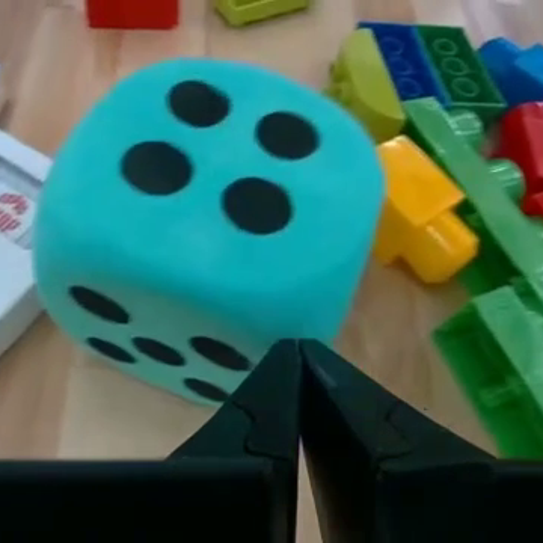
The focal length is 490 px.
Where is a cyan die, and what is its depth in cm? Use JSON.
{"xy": [213, 195], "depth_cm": 11.5}
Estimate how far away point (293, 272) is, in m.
0.109
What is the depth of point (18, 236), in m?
0.171
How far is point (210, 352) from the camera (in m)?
0.126
